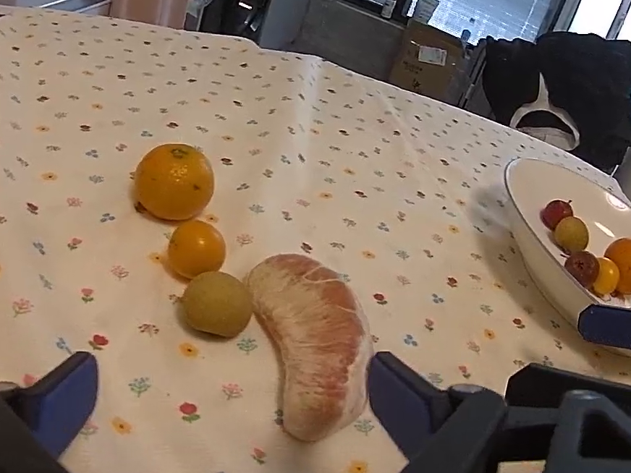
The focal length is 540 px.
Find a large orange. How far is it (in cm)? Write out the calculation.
Pixel: (174, 176)
Edges: (134, 181), (213, 181)
Size in pixels = 213 - 134 = 79 px
True size ≈ 3.8 cm
Depth = focal length * true size / size in pixels = 540 * 3.8 / 79 = 26.0 cm
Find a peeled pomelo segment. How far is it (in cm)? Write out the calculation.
Pixel: (315, 322)
Edges: (278, 352), (368, 329)
Size in pixels = sqrt((368 - 278)^2 + (352 - 329)^2) = 93 px
True size ≈ 3.8 cm
Depth = focal length * true size / size in pixels = 540 * 3.8 / 93 = 22.1 cm
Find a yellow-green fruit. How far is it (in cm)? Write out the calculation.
Pixel: (214, 303)
Edges: (184, 294), (252, 312)
Size in pixels = sqrt((252 - 184)^2 + (312 - 294)^2) = 70 px
True size ≈ 2.7 cm
Depth = focal length * true size / size in pixels = 540 * 2.7 / 70 = 20.8 cm
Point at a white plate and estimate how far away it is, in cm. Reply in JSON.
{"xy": [532, 182], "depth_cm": 36.9}
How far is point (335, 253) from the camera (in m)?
0.282
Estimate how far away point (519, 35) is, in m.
2.424
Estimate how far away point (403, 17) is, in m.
2.563
